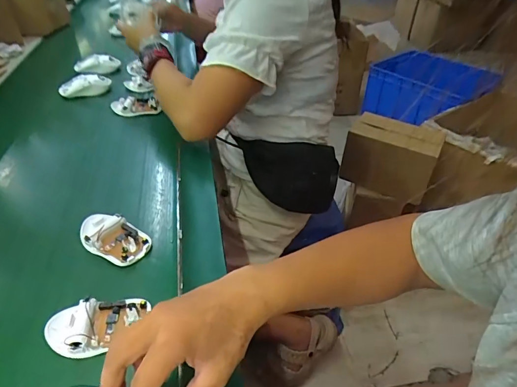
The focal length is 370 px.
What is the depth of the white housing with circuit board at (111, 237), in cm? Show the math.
Edge pixels: (82, 222), (146, 254)
Physical span ≈ 8.9 cm
Apparent span = √((146 − 82)² + (254 − 222)²) = 72 px
Depth = focal length × physical span ÷ apparent span = 370 × 8.9 ÷ 72 = 45.7 cm
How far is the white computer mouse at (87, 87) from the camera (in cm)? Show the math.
Edge pixels: (58, 88), (111, 83)
Physical span ≈ 11.3 cm
Apparent span = √((111 − 58)² + (88 − 83)²) = 53 px
Depth = focal length × physical span ÷ apparent span = 370 × 11.3 ÷ 53 = 78.9 cm
